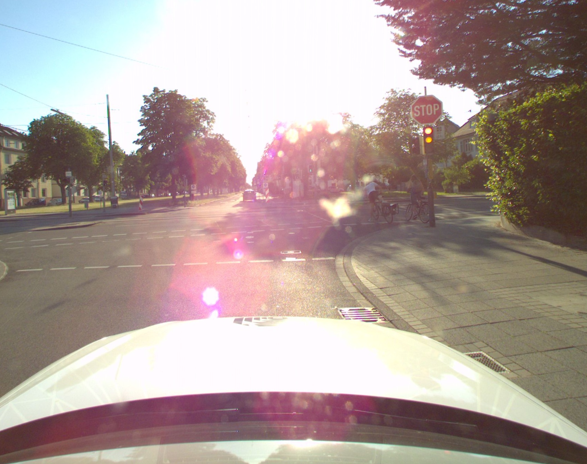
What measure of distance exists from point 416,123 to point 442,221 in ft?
12.8

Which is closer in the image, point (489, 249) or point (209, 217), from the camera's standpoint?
point (489, 249)

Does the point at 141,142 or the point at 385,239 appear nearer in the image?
the point at 385,239

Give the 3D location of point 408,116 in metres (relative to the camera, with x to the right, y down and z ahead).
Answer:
(3.53, -3.57, 10.49)

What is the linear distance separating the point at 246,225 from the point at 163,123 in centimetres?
2688

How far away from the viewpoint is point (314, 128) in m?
33.2

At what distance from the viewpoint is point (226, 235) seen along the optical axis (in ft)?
35.8

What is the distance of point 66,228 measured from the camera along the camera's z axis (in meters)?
14.0

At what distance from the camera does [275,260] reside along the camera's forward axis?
23.9ft

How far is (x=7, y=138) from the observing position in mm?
56791

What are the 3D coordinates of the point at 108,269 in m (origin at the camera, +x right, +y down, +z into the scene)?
(-3.73, 0.75, 6.43)

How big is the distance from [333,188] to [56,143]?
169ft

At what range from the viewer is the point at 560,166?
21.7ft

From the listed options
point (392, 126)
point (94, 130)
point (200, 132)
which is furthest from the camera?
point (94, 130)

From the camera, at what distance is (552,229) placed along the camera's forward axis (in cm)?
750

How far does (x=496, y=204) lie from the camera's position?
378 inches

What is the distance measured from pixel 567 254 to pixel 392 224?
673cm

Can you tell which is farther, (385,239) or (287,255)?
(385,239)

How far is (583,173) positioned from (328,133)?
28.6 meters

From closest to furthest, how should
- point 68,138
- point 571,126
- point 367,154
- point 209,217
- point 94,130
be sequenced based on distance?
point 571,126 → point 209,217 → point 367,154 → point 68,138 → point 94,130

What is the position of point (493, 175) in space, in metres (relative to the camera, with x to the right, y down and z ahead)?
(5.19, -1.51, 9.30)

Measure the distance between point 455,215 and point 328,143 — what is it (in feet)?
63.3

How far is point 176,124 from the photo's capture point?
36916mm
